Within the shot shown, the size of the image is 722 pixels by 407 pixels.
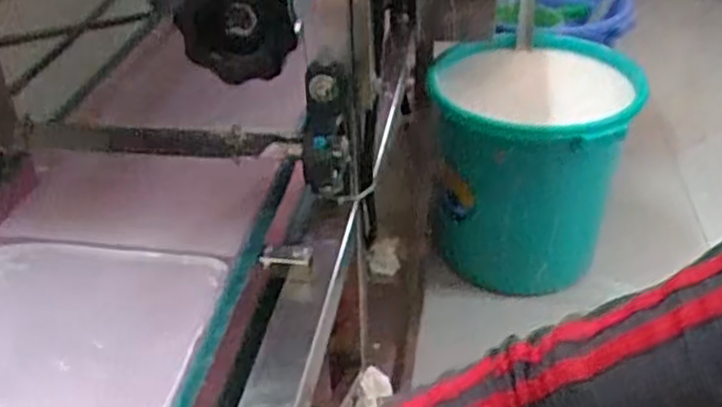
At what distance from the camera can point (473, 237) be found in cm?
118.1

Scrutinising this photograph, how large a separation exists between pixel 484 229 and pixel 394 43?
0.315 m

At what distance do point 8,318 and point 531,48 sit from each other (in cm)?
98.3

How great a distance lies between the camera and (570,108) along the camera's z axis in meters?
1.219

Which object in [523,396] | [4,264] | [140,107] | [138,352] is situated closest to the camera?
[523,396]

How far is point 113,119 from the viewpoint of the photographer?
81.5cm

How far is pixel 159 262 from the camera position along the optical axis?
0.607 m

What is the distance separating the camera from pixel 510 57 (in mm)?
1279

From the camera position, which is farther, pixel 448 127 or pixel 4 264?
pixel 448 127

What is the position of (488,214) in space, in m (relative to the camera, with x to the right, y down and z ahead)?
(0.193, 0.017, 1.134)

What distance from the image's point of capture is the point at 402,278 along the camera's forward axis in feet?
3.910

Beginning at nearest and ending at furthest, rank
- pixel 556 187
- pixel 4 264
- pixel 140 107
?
pixel 4 264
pixel 140 107
pixel 556 187

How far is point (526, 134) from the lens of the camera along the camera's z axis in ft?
3.496

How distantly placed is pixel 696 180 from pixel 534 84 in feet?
2.081

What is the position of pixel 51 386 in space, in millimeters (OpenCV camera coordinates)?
(-214, 127, 519)

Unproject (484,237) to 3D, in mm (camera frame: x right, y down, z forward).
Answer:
(193, 53, 1170)

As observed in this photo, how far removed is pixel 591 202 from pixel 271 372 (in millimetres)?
800

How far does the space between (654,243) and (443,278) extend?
2.018 ft

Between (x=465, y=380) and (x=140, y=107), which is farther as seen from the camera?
(x=140, y=107)

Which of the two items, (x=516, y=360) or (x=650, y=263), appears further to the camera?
(x=650, y=263)

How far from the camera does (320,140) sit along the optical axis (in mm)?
606

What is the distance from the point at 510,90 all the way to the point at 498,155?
21.1 centimetres

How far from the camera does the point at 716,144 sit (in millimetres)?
1682
